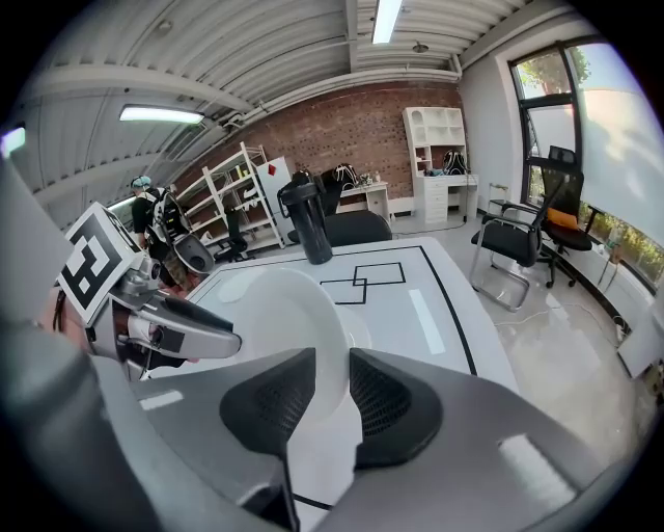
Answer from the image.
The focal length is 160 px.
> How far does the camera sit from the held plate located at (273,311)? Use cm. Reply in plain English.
The camera is separated from the held plate located at (273,311) by 14.7 cm.
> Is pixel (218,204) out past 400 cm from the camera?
No
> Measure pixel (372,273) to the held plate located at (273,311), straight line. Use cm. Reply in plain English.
The 3D distance between pixel (372,273) and the held plate located at (273,311) comes to 21.5 cm.
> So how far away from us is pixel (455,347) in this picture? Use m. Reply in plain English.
Along the camera's viewing axis, pixel (455,347) is 0.147 m out.
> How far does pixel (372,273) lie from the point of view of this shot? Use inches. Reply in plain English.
Seen from the camera, pixel (372,273) lies at a depth of 12.1 in.
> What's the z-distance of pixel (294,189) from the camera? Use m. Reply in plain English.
In this image, the depth of pixel (294,189) is roughly 0.286 m.
